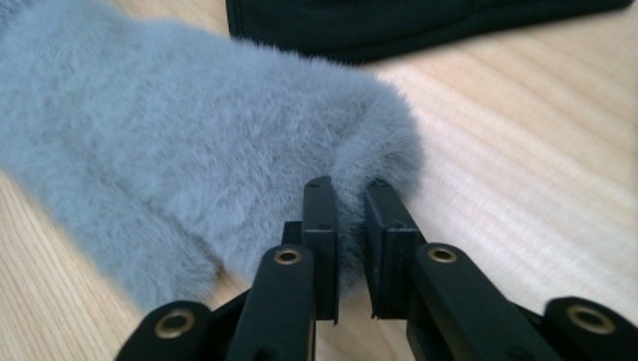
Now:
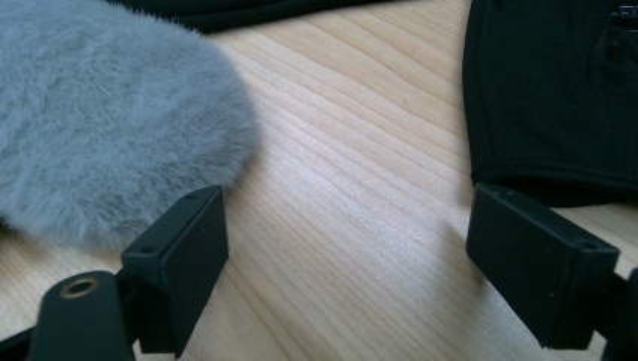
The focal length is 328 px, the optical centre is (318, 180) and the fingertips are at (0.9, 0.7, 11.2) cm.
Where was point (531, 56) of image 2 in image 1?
out of view
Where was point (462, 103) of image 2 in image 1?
out of view
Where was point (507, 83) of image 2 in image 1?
out of view
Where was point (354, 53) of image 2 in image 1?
[518, 90]
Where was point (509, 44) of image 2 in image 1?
out of view
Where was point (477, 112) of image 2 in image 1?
out of view
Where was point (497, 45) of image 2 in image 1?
out of view
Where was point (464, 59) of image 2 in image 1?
out of view
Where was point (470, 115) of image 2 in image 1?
out of view
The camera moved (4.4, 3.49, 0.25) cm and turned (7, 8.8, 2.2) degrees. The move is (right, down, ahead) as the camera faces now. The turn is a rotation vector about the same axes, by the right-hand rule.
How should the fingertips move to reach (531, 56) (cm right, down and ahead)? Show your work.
Match in image 1: out of view, so can't triangulate
Depth: about 12.6 cm
Right of the camera = (x - centre x) * depth / focal length = (531 - 318) * 12.6 / 328 = 8.2 cm
Down from the camera = (y - centre y) * depth / focal length = (56 - 180) * 12.6 / 328 = -4.8 cm
Offset = (right, down, depth) - fingertips = (8.2, -4.8, 12.6) - (0.9, 0.7, 11.2) = (7.3, -5.5, 1.4) cm
Between the fingers? no
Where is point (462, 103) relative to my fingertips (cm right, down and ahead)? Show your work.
Match in image 1: out of view, so can't triangulate
Depth: about 13.3 cm
Right of the camera = (x - centre x) * depth / focal length = (462 - 318) * 13.3 / 328 = 5.8 cm
Down from the camera = (y - centre y) * depth / focal length = (103 - 180) * 13.3 / 328 = -3.1 cm
Offset = (right, down, depth) - fingertips = (5.8, -3.1, 13.3) - (0.9, 0.7, 11.2) = (4.9, -3.8, 2.1) cm
Between the fingers? no
